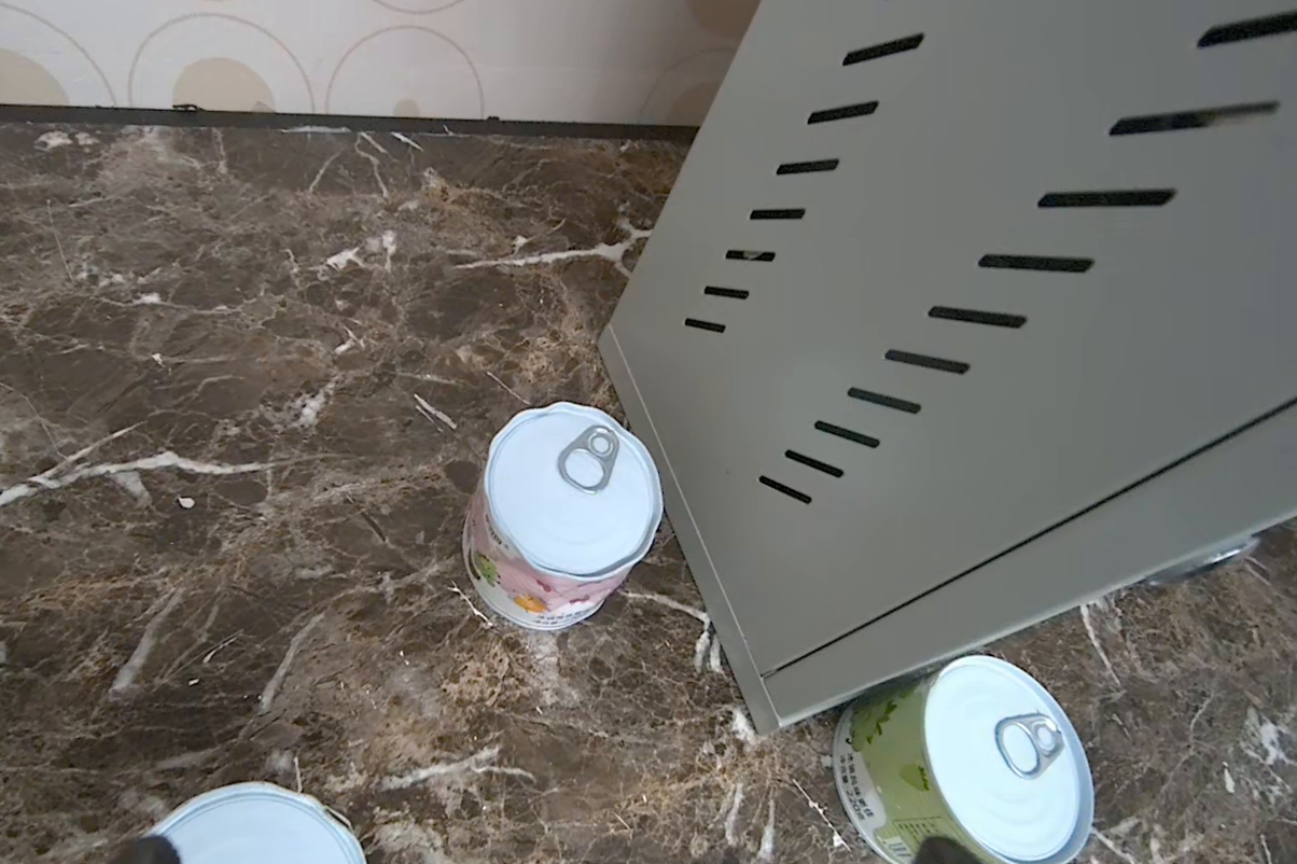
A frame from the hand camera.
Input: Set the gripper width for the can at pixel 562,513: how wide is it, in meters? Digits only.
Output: 0.07
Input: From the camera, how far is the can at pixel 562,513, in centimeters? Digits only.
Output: 29
